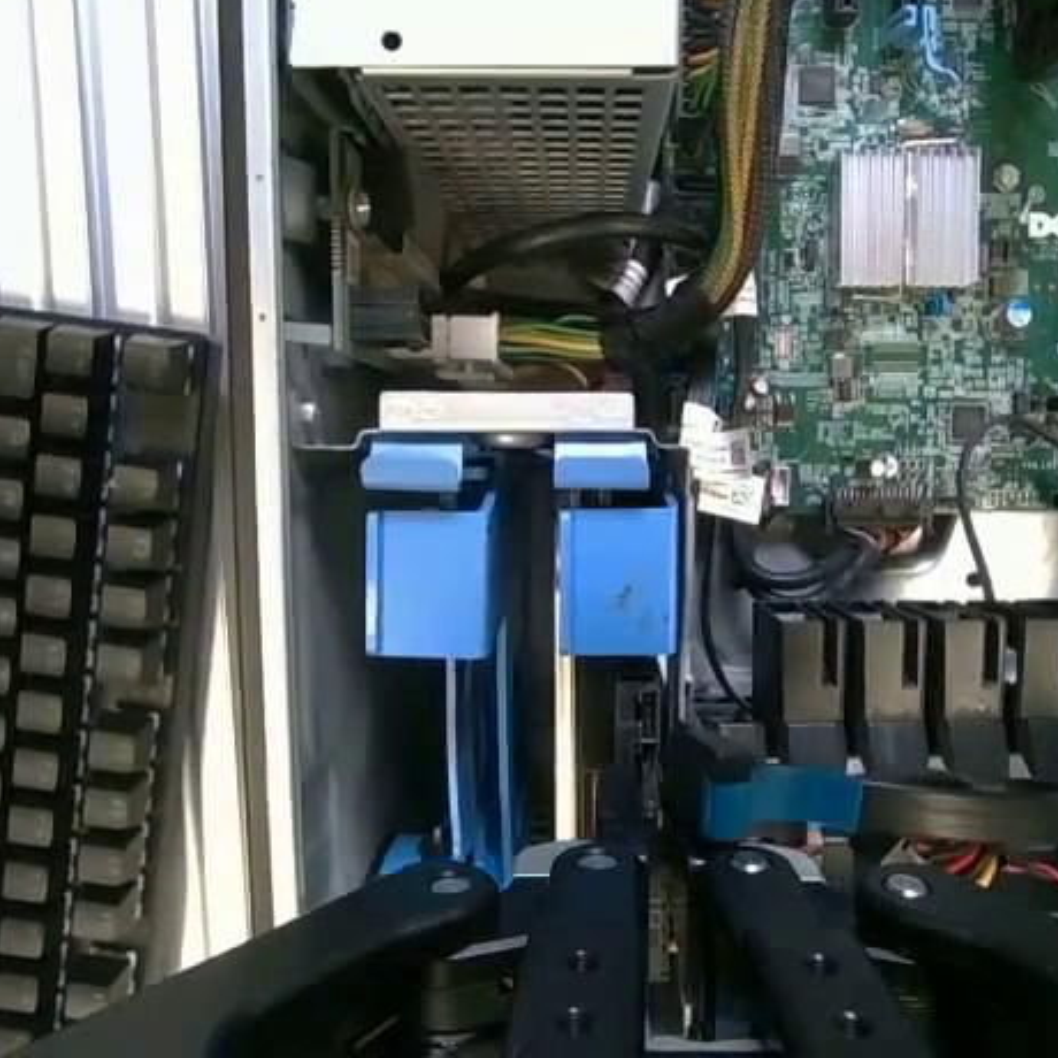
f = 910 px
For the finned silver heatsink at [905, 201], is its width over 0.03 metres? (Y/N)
Y.
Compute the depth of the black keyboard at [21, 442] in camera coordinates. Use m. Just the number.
0.28
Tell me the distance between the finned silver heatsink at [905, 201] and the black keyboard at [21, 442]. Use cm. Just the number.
29
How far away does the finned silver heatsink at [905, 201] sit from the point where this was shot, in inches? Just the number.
11
